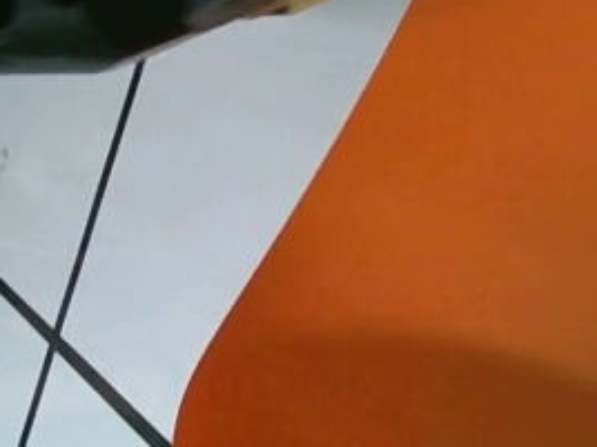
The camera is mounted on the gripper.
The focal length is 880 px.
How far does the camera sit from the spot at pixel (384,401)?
13.6 centimeters

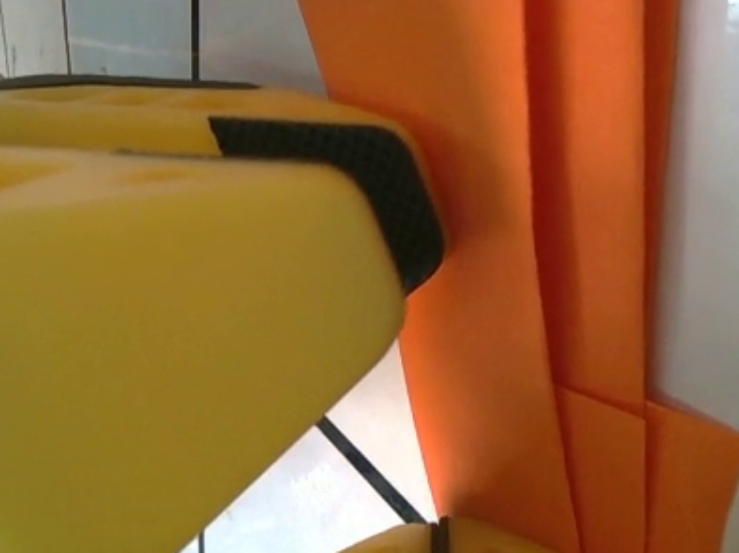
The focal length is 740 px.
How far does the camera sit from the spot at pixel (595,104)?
6.3 centimeters

